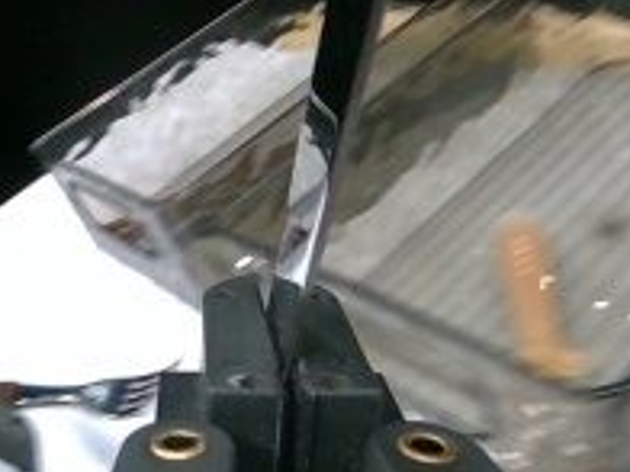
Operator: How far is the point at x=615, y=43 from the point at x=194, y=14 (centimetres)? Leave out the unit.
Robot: 98.5
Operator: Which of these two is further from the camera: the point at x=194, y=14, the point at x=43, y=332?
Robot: point at x=194, y=14
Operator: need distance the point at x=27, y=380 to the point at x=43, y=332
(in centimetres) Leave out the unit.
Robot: 3.7
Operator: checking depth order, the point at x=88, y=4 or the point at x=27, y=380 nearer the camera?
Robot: point at x=27, y=380
